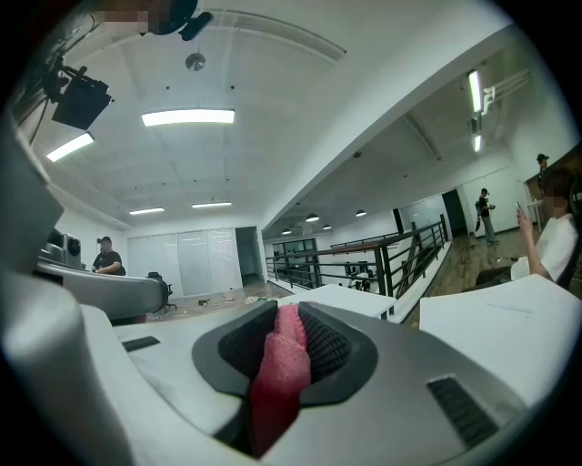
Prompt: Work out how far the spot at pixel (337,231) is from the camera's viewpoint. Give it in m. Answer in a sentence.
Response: Relative to the camera, the spot at pixel (337,231) sits at a depth of 6.72 m.

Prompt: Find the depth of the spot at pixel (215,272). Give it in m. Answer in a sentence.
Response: From where the picture was taken, the spot at pixel (215,272) is about 4.51 m away.

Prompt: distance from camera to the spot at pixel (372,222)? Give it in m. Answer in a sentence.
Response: In camera coordinates, the spot at pixel (372,222) has a depth of 5.68 m.

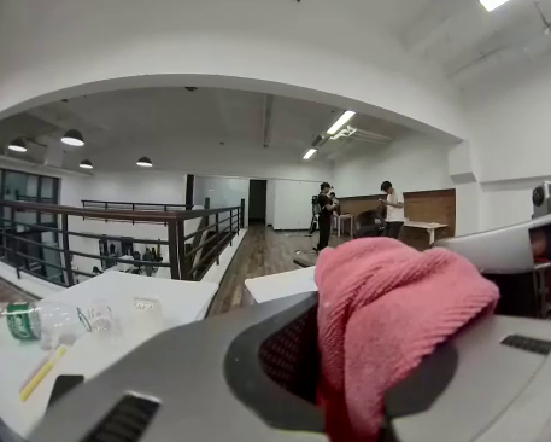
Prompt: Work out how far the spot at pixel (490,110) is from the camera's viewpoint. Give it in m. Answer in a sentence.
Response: Relative to the camera, the spot at pixel (490,110) sits at a depth of 1.02 m.

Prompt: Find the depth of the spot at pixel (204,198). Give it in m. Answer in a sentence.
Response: From where the picture was taken, the spot at pixel (204,198) is about 5.78 m away.

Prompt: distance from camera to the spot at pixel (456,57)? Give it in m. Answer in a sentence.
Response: In camera coordinates, the spot at pixel (456,57) has a depth of 1.02 m.

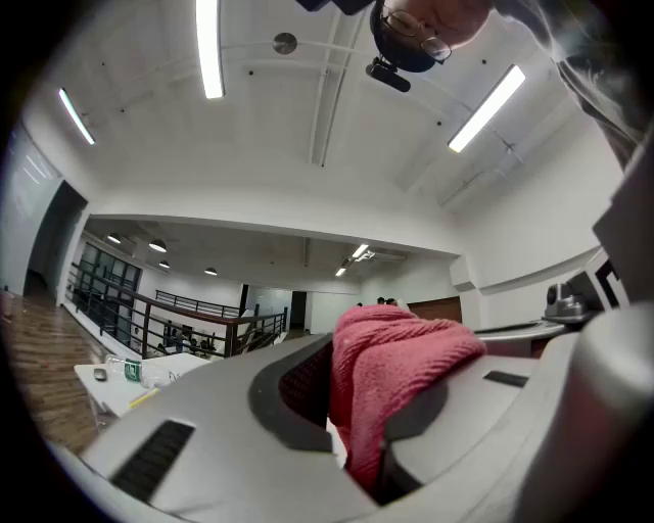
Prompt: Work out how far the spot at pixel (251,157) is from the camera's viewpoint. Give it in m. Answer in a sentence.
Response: Relative to the camera, the spot at pixel (251,157) sits at a depth of 2.00 m.

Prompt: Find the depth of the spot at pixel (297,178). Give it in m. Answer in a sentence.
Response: From where the picture was taken, the spot at pixel (297,178) is about 2.05 m away.

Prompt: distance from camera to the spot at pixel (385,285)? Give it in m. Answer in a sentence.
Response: In camera coordinates, the spot at pixel (385,285) has a depth of 5.10 m.

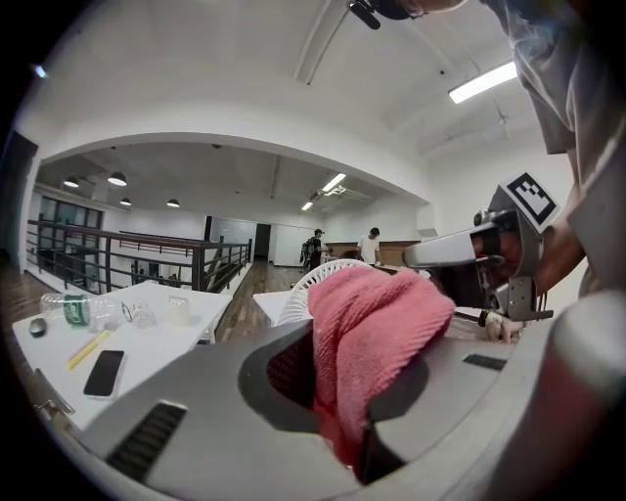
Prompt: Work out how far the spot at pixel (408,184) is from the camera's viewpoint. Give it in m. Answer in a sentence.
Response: Relative to the camera, the spot at pixel (408,184) sits at a depth of 2.13 m.

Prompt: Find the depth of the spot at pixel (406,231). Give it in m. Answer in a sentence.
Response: From where the picture was taken, the spot at pixel (406,231) is about 3.25 m away.

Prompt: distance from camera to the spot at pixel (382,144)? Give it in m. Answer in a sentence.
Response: In camera coordinates, the spot at pixel (382,144) has a depth of 1.93 m.

